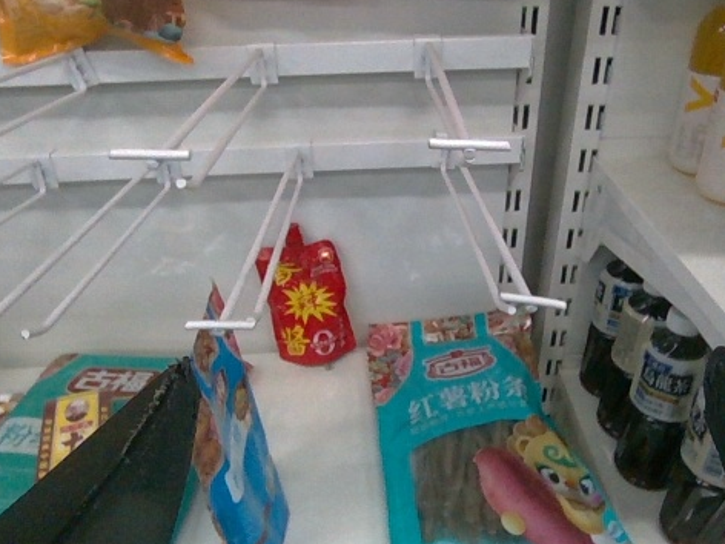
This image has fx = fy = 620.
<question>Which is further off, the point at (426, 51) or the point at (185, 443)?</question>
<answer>The point at (426, 51)</answer>
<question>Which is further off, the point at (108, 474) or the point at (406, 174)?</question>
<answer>The point at (406, 174)</answer>
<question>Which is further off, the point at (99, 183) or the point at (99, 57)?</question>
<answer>The point at (99, 183)</answer>
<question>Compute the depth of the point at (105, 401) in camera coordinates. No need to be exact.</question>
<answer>59 cm</answer>
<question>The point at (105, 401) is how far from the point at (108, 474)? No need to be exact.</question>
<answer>57 cm</answer>
